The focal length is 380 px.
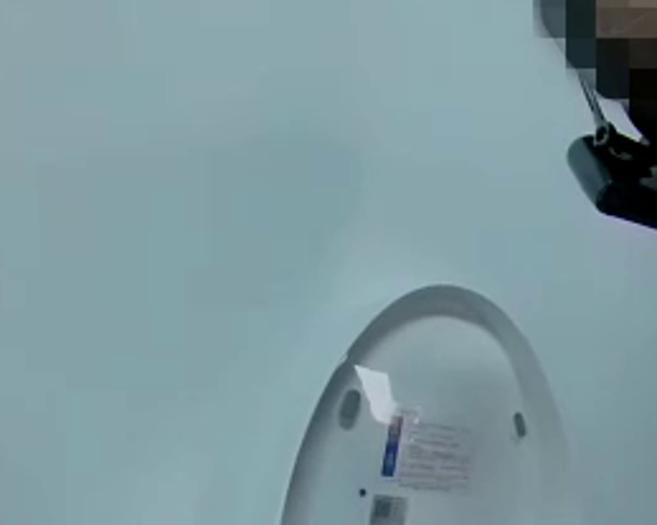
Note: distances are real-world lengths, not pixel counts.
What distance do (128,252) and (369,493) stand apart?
408 millimetres

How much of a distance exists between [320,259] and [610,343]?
1.913 feet

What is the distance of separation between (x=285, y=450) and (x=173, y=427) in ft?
0.467

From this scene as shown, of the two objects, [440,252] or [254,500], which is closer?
[254,500]

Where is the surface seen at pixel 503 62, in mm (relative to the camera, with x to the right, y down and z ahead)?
(281, -373, 621)

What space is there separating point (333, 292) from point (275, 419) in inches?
7.10

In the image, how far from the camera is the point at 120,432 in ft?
1.473

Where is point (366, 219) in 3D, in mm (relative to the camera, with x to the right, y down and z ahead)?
(50, -59, 537)

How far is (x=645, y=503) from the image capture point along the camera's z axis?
0.583 meters

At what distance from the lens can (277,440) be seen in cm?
47.6

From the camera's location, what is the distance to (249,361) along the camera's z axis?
48.5 centimetres

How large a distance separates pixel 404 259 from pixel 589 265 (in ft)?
1.259

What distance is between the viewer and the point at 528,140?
0.612m

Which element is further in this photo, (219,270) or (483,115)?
(483,115)

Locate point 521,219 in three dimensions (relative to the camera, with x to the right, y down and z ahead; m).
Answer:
(0.311, -0.084, 0.588)

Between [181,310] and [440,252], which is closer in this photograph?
[181,310]

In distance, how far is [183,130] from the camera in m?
0.508

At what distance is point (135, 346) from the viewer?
0.467 m

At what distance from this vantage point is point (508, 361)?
0.483m

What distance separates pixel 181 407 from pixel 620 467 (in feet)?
2.795

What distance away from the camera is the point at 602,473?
1.848 feet
